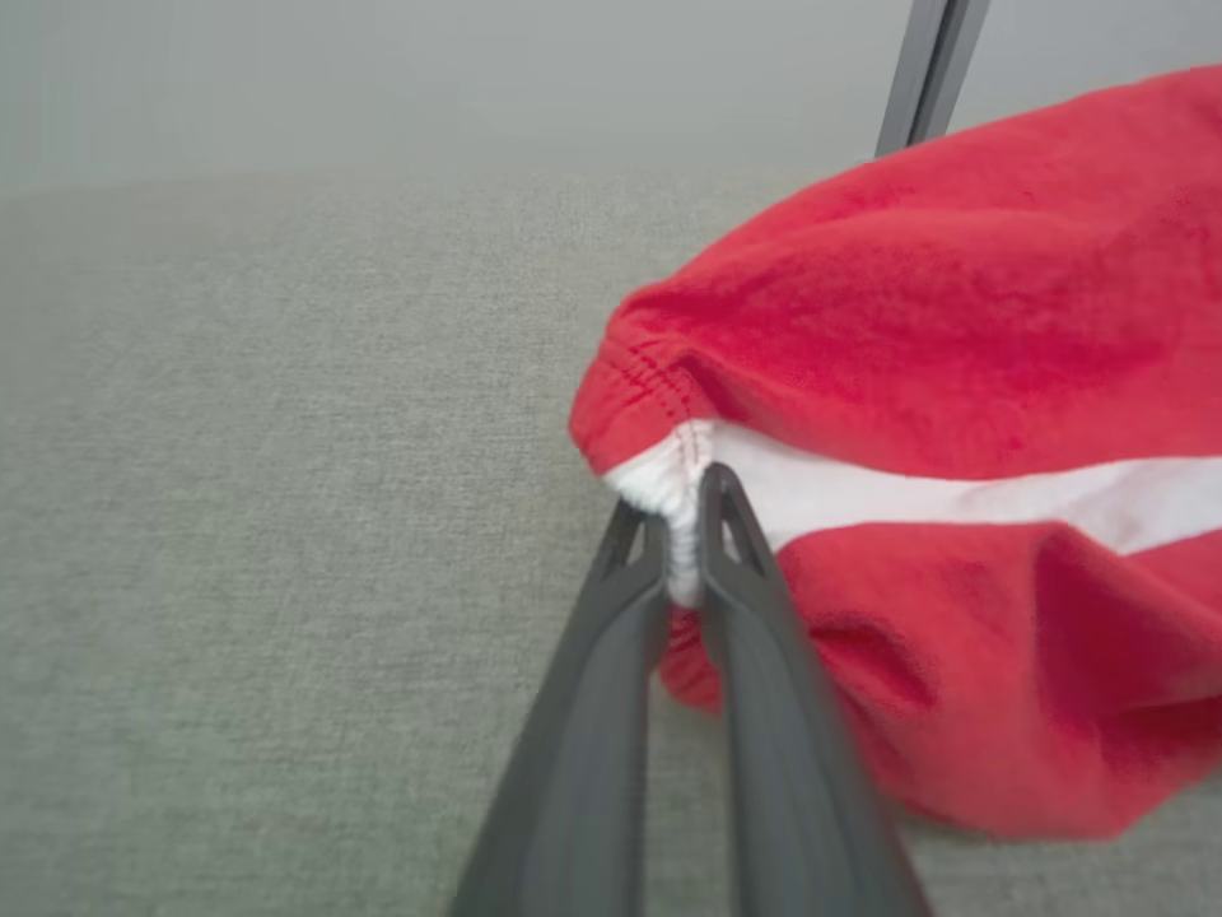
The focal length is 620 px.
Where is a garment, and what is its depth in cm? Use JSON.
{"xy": [1083, 367], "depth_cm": 13.7}
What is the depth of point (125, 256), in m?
0.243
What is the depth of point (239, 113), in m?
0.540
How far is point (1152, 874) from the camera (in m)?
0.109
